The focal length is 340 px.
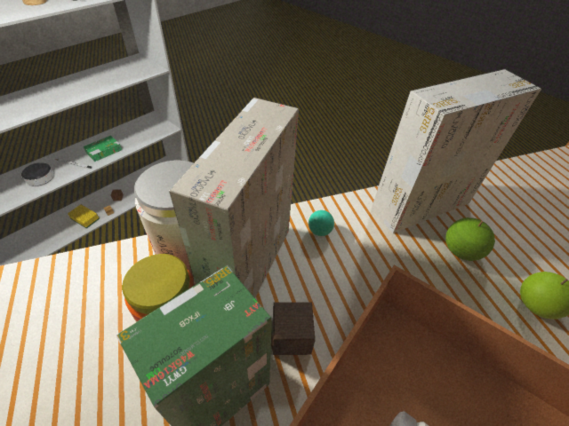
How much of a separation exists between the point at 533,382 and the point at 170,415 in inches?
14.89

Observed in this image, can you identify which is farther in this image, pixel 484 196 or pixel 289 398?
pixel 484 196

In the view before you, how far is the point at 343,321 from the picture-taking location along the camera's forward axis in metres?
0.439

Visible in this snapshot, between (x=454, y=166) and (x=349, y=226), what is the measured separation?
17.2cm

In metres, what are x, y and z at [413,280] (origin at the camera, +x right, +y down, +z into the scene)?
(0.149, 0.077, 0.397)

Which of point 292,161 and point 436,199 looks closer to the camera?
point 292,161

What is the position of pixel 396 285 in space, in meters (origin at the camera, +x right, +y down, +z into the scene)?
(0.137, 0.088, 0.421)

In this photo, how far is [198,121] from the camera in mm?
1859

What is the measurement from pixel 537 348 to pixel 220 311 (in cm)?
32.2

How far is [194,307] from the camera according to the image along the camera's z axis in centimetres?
26.4

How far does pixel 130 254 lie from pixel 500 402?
496mm

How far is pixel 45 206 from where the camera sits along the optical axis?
4.600ft

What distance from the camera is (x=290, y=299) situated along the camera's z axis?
1.498ft

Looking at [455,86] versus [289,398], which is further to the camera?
[455,86]

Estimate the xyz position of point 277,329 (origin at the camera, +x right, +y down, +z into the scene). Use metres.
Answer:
(-0.007, 0.129, 0.381)

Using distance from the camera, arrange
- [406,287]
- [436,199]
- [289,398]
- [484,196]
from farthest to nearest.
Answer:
[484,196] > [436,199] > [406,287] > [289,398]

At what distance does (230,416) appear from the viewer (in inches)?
14.05

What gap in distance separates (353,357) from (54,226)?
133.7cm

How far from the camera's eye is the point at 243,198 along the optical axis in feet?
0.973

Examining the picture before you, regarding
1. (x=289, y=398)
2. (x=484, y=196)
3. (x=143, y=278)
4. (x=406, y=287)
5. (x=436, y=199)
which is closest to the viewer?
(x=143, y=278)

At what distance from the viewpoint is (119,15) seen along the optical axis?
151.7cm

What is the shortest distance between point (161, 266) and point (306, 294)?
7.69 inches

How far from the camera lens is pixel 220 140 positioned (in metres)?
0.332
